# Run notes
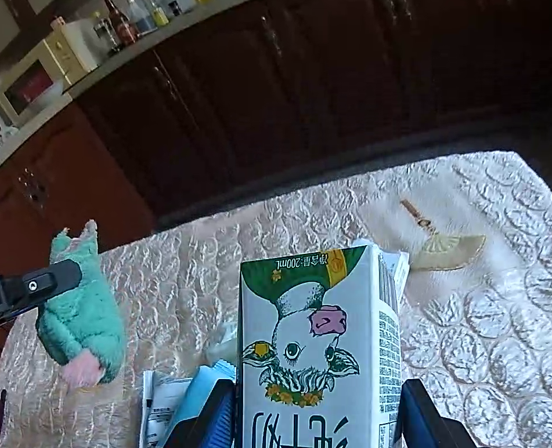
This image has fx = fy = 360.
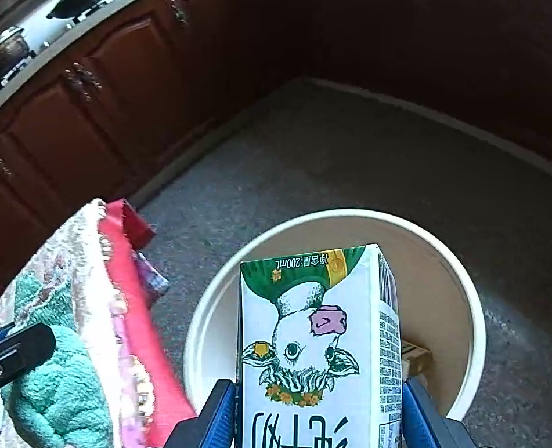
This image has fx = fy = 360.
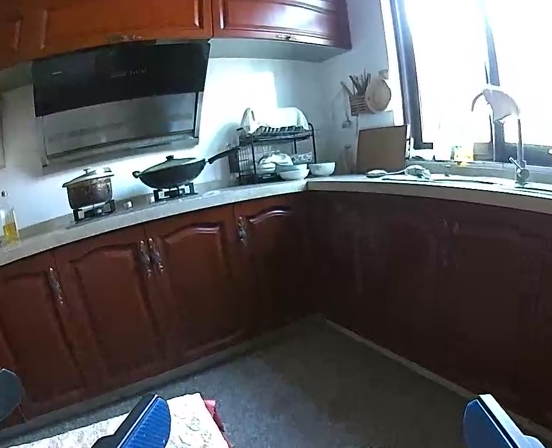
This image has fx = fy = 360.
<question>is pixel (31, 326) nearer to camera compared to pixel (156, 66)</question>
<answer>Yes</answer>
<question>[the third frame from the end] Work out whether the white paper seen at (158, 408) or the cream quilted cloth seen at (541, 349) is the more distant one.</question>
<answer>The white paper, it's more distant.</answer>
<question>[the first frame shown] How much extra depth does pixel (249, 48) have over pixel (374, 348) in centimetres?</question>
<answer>Something like 104.0 cm.</answer>
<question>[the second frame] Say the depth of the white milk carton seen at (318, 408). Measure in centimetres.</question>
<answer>8.7 cm or so.</answer>
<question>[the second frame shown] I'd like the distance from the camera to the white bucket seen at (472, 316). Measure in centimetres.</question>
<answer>I'd estimate 25.4 cm.</answer>
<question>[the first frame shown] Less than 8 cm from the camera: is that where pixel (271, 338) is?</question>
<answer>No</answer>
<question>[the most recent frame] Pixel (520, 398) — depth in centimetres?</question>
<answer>About 89.5 cm.</answer>
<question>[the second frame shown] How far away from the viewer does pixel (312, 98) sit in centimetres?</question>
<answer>Roughly 154.8 cm.</answer>
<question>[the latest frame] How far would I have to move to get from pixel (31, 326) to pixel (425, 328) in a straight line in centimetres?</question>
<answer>Just about 159.7 cm.</answer>
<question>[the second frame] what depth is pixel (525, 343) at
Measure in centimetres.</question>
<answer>That's 58.0 cm.</answer>
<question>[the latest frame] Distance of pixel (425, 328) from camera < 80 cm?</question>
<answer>No</answer>
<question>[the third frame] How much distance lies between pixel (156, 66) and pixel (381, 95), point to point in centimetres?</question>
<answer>Around 123.4 cm.</answer>
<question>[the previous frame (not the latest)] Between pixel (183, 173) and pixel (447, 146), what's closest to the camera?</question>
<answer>Pixel (447, 146) sits closer.</answer>
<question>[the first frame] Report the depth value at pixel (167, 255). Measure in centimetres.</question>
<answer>It's about 44.6 cm away.</answer>
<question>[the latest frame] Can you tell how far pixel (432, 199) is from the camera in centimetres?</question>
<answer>Close to 114.8 cm.</answer>
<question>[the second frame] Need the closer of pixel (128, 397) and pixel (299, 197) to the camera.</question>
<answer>The closer one is pixel (128, 397).</answer>
